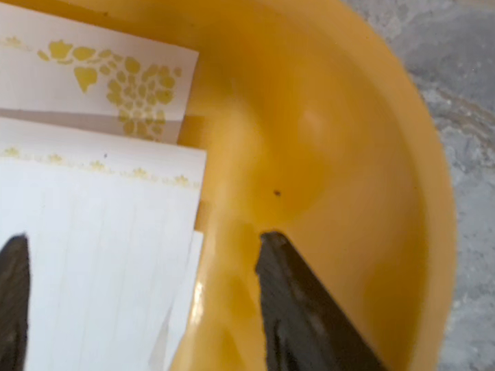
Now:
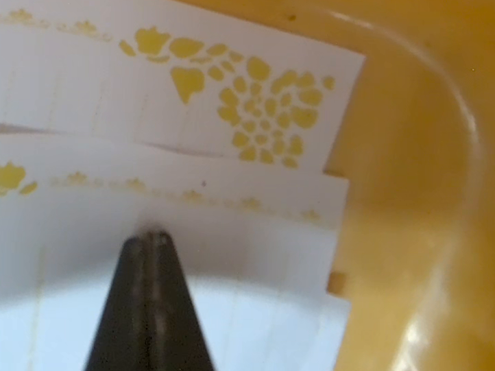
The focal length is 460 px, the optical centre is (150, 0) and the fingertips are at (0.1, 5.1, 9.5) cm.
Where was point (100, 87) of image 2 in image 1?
[24, 82]
